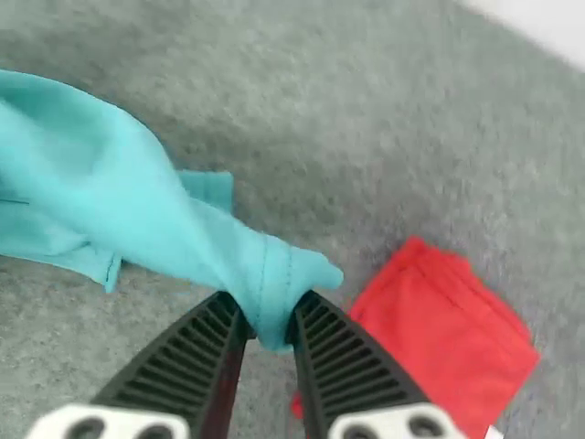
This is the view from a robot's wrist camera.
the surface at (425, 159) depth estimate ... 36.6 cm
camera proximity the surface at (531, 343) vs the surface at (253, 312) ... the surface at (253, 312)
the surface at (208, 136) depth estimate ... 31.7 cm
the surface at (526, 306) depth estimate ... 37.9 cm
distance from camera to the surface at (272, 318) ... 12.3 cm
the surface at (272, 318) / the surface at (253, 312) distance ... 0.6 cm
the surface at (20, 314) distance to camera ... 27.3 cm
